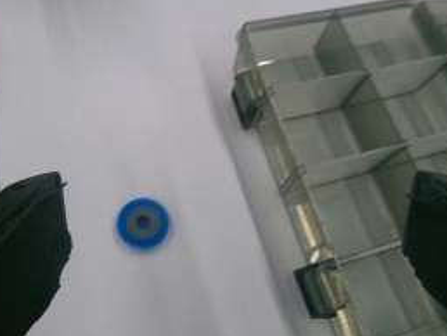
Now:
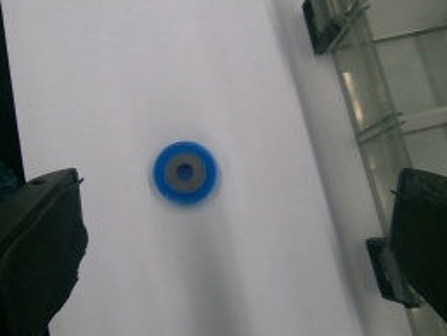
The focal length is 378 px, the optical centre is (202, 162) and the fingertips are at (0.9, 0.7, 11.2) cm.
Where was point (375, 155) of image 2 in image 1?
[294, 201]
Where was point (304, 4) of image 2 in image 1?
[231, 93]
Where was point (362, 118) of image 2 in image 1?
[281, 174]
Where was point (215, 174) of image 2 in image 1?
[168, 223]
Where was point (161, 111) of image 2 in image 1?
[123, 174]
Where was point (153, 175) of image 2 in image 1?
[116, 226]
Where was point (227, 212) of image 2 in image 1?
[180, 254]
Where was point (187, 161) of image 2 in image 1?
[144, 213]
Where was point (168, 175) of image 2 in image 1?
[130, 225]
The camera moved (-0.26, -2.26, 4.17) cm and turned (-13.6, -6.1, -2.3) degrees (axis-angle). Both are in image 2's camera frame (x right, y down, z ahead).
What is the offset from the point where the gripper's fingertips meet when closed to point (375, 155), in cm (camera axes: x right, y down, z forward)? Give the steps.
In image 1: (294, 201)
Lens distortion: small
With the camera's turn undone = (294, 201) rotated by (13.6, 6.1, 2.3) degrees = (339, 115)
Shift in y = 115 − 155 = -40 px
Pixels from centre = 115 − 162 = -47 px
Depth = (focal length × move down − pixels from centre × move ahead) ÷ shift = (378 × (-2.26) − (-47) × 4.17) ÷ (-40) = (-854.28 − (-195.99)) ÷ (-40) = -658.29 ÷ (-40) = 16.5 cm
Right of the camera = (x − centre x) × depth ÷ focal length = (375 − 202) × 16.5 ÷ 378 = 7.6 cm
Down from the camera = (y − centre y) × depth ÷ focal length = (155 − 162) × 16.5 ÷ 378 = -0.3 cm
Offset = (right, down, depth) − fingertips = (7.6, -0.3, 16.5) − (0.9, 0.7, 11.2) = (6.7, -1.0, 5.3) cm
If I closed now, would that point be between the fingertips? no
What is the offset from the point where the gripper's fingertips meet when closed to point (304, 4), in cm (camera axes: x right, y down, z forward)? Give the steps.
In image 1: (231, 93)
Lens distortion: small
With the camera's turn undone = (231, 93) rotated by (13.6, 6.1, 2.3) degrees = (281, -6)
Shift in x = 281 − 304 = -23 px
Pixels from centre = 281 − 202 = 79 px
Depth = (focal length × move right − pixels from centre × move ahead) ÷ shift = (378 × (-0.26) − 79 × 4.17) ÷ (-23) = (-98.28 − 329.43) ÷ (-23) = -427.71 ÷ (-23) = 18.6 cm
Right of the camera = (x − centre x) × depth ÷ focal length = (304 − 202) × 18.6 ÷ 378 = 5.0 cm
Down from the camera = (y − centre y) × depth ÷ focal length = (4 − 162) × 18.6 ÷ 378 = -7.8 cm
Offset = (right, down, depth) − fingertips = (5.0, -7.8, 18.6) − (0.9, 0.7, 11.2) = (4.1, -8.5, 7.4) cm
If I closed now, would that point be between the fingertips? no
